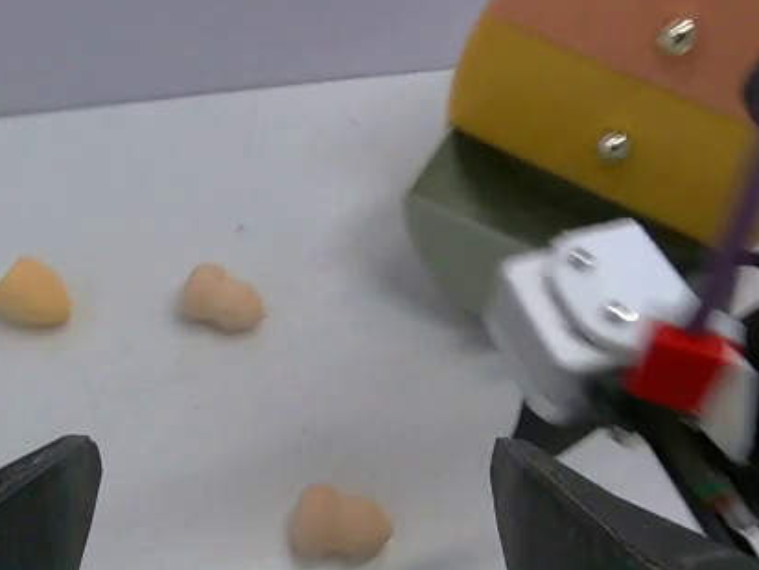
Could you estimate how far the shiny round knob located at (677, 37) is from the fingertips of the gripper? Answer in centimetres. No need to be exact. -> About 38 cm.
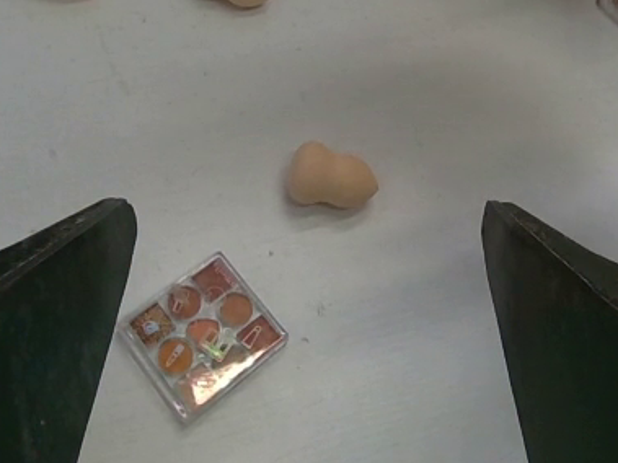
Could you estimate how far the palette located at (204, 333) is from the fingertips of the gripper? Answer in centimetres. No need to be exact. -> About 23 cm.
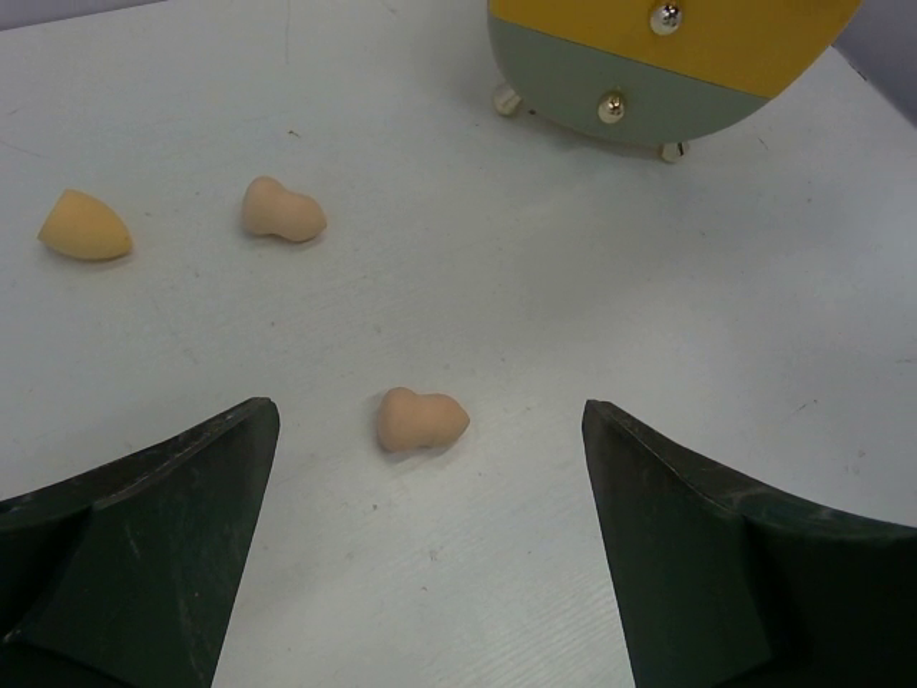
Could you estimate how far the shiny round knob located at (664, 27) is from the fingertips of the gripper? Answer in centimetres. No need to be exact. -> About 33 cm.
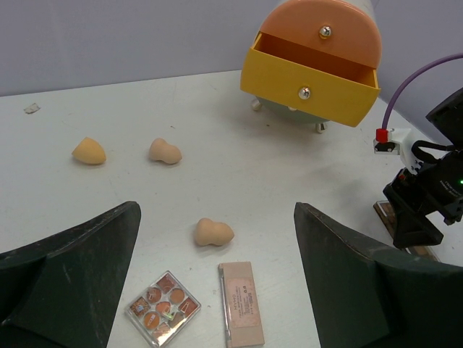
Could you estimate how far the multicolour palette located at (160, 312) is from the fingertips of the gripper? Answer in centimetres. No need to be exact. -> About 26 cm.
